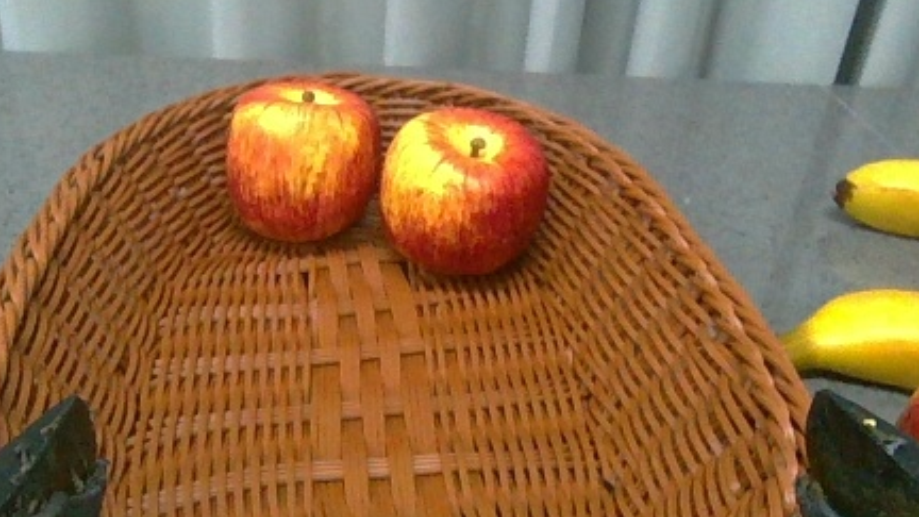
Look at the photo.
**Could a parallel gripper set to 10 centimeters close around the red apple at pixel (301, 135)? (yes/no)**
Yes.

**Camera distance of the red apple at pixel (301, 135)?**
35.8 centimeters.

